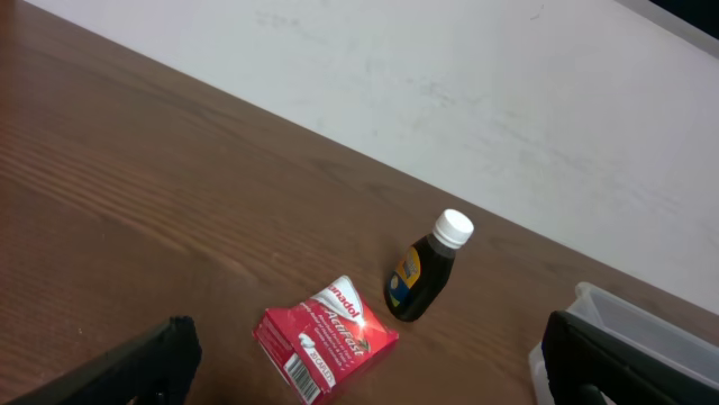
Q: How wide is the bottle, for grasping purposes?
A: approximately 42 millimetres
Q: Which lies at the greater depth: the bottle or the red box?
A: the bottle
